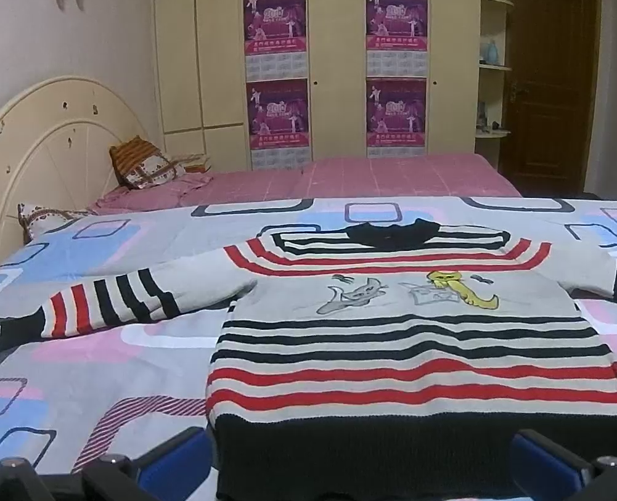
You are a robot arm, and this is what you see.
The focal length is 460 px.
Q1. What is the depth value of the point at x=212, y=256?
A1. The camera is 721 mm from the point at x=212, y=256.

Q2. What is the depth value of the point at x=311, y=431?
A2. The camera is 367 mm from the point at x=311, y=431.

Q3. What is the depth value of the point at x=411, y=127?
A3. The camera is 2941 mm from the point at x=411, y=127.

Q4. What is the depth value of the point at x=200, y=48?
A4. The camera is 2743 mm from the point at x=200, y=48.

